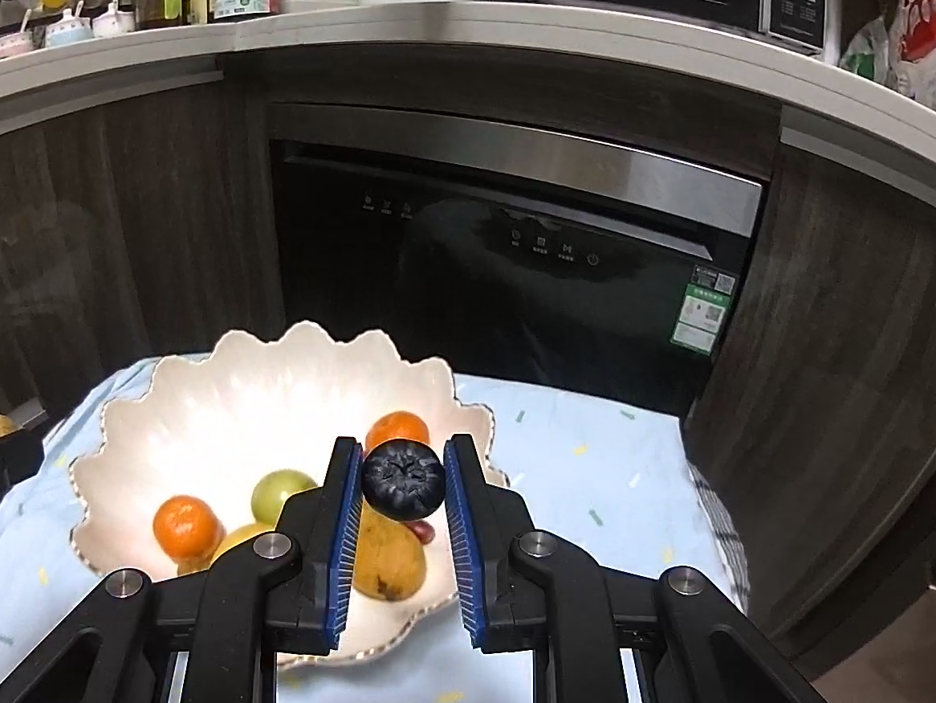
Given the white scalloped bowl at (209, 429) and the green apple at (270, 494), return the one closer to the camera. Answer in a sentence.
Of the white scalloped bowl at (209, 429) and the green apple at (270, 494), nearest the camera position is the green apple.
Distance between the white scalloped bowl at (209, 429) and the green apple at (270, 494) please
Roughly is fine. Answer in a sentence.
In the real scene, the white scalloped bowl at (209, 429) and the green apple at (270, 494) are separated by 11 cm, point to point.
